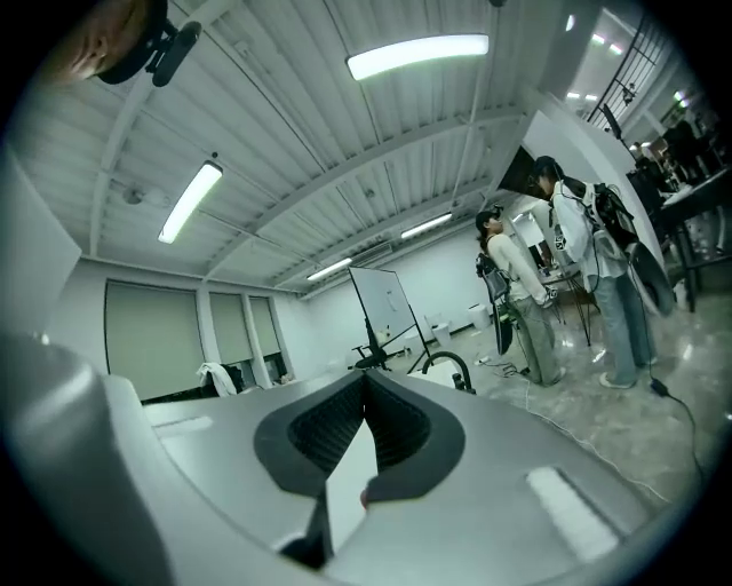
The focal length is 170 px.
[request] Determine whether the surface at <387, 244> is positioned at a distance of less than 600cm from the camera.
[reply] yes
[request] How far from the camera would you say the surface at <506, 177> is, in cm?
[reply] 270.8cm
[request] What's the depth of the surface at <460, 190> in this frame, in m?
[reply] 3.027m
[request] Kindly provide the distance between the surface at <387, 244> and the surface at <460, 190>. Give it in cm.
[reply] 204.6cm
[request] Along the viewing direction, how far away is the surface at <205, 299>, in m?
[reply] 2.501m
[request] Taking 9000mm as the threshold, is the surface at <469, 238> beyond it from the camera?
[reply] no
